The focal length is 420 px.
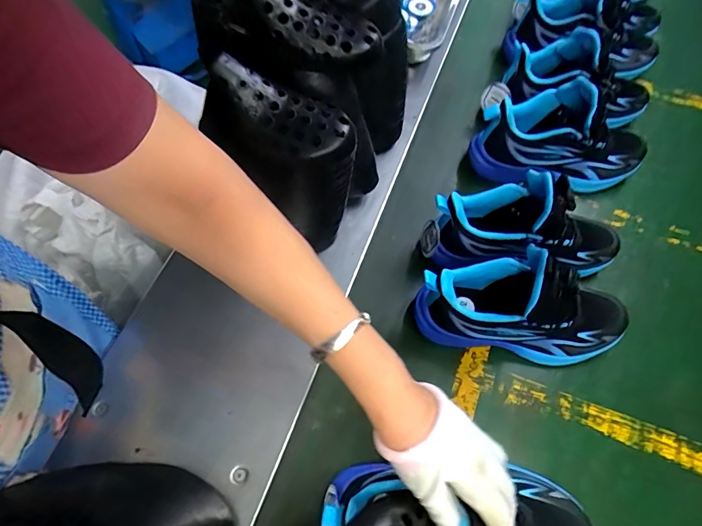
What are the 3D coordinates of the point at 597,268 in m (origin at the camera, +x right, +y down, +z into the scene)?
(0.322, 0.007, 0.544)

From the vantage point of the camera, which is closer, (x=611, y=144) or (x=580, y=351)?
(x=580, y=351)

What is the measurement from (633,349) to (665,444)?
0.362ft

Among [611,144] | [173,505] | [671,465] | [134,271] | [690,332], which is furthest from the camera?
[134,271]

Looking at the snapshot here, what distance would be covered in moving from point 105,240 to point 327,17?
0.492 meters

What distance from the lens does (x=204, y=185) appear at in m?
0.263

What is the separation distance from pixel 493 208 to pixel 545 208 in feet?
0.309

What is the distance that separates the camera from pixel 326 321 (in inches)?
11.47

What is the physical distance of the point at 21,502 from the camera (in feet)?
1.034

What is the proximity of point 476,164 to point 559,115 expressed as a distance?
0.409 ft

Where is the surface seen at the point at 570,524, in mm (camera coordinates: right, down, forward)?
(212, 252, 401)

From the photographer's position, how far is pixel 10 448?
13.34 inches

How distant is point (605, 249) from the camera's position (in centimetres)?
53.1

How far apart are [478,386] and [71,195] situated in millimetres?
750

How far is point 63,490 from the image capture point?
33.4 cm

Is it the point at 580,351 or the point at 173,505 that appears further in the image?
the point at 580,351

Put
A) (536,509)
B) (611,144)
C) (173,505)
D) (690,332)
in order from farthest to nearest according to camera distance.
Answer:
(611,144) > (690,332) > (536,509) > (173,505)

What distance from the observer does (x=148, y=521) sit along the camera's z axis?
1.075 ft

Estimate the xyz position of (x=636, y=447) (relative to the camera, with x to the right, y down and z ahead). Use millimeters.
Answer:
(330, 213, 481)

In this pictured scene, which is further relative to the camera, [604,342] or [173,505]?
[604,342]

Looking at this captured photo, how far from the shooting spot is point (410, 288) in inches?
23.24

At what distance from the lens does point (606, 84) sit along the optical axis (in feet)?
1.712

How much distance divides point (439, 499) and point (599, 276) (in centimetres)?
39.8
